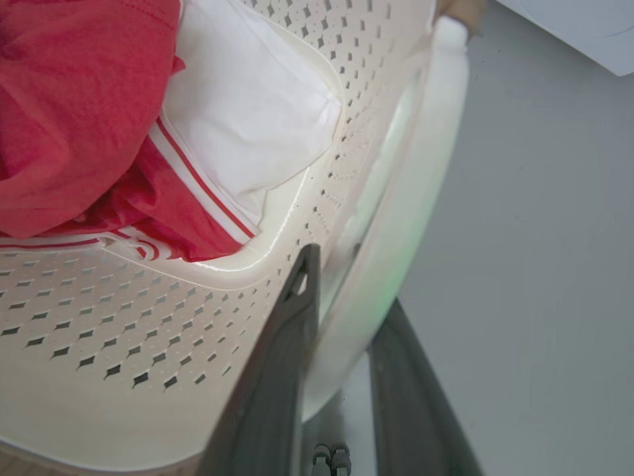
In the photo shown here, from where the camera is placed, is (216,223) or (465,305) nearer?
(216,223)

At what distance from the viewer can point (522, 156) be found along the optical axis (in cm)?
38.0

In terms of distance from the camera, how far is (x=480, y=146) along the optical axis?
38.2 centimetres

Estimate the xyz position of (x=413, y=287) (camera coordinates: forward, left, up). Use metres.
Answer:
(0.391, -0.115, -0.060)

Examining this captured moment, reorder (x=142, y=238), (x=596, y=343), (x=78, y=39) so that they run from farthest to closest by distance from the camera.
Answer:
(x=596, y=343), (x=142, y=238), (x=78, y=39)

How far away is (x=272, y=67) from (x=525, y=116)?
314 mm

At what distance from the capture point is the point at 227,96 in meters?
0.236

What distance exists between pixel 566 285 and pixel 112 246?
48.2cm

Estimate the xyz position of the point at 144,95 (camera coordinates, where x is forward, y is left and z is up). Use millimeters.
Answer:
(195, 102, 84)

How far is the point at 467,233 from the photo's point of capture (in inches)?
15.38

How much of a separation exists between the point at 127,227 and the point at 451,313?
35.6cm

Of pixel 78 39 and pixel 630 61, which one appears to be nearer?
pixel 78 39

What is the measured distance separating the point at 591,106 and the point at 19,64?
52.7cm

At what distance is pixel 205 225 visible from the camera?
9.71 inches

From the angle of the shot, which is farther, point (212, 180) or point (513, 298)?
point (513, 298)

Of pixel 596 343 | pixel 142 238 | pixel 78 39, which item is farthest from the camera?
pixel 596 343

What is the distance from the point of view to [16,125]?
0.555 feet

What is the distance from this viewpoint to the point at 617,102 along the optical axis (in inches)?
14.42

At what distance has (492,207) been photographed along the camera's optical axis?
38.7cm

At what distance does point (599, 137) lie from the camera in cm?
37.2

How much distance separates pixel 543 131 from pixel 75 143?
1.489 ft

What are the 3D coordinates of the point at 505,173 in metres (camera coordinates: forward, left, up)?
(0.383, -0.226, 0.077)

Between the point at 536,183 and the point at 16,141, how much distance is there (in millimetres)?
470
